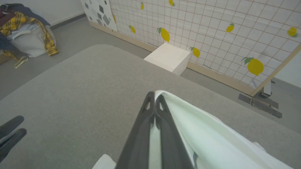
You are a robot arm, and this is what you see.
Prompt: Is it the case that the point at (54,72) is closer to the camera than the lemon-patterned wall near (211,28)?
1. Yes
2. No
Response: 1. Yes

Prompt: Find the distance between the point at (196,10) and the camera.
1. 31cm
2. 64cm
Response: 2. 64cm

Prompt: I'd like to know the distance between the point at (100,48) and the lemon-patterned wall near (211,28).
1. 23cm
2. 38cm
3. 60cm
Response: 3. 60cm

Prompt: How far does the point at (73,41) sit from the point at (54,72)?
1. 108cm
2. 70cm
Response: 1. 108cm

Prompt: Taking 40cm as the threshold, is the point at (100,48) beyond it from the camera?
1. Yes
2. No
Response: 1. Yes

